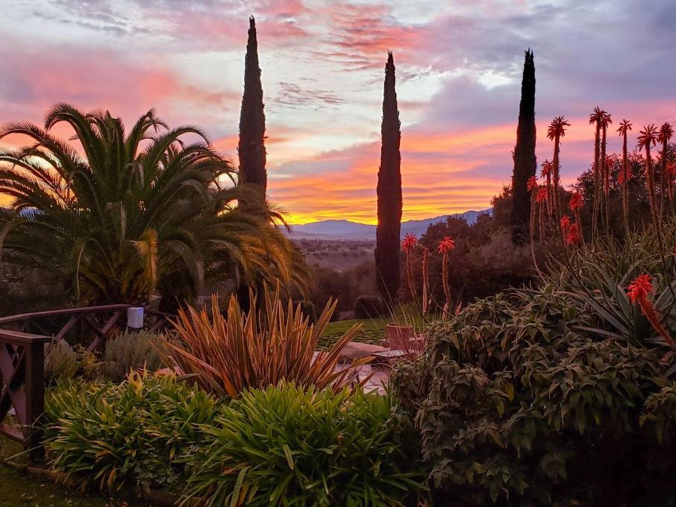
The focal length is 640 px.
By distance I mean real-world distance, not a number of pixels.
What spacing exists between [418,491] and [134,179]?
9442 millimetres

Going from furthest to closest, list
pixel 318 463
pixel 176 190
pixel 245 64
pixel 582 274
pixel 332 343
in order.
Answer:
pixel 245 64 > pixel 332 343 > pixel 176 190 > pixel 582 274 > pixel 318 463

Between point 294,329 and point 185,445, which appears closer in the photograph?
point 185,445

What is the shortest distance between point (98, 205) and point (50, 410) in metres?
6.61

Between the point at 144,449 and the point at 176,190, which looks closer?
the point at 144,449

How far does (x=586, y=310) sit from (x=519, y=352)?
0.78 m

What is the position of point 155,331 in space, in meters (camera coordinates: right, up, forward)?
(-3.04, -1.30, 10.63)

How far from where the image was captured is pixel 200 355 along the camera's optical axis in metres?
5.95

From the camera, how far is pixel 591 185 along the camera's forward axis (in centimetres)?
2184

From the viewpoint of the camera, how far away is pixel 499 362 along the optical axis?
13.0 ft

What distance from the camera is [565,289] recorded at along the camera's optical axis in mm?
4792

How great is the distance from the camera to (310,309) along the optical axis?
59.5ft

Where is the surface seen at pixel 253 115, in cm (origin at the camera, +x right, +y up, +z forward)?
(-300, 490, 2268)

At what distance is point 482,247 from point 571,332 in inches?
684

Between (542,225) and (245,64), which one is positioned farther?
(245,64)

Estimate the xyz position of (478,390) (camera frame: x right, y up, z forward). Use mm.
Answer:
(808, -787, 3671)

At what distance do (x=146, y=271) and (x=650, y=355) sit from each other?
8.23 m

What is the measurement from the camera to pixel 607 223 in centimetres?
486

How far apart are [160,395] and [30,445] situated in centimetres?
132

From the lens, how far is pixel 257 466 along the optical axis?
4.13 m

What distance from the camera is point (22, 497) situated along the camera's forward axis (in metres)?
4.84

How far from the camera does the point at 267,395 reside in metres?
4.55

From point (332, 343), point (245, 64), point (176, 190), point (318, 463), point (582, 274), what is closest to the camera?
point (318, 463)
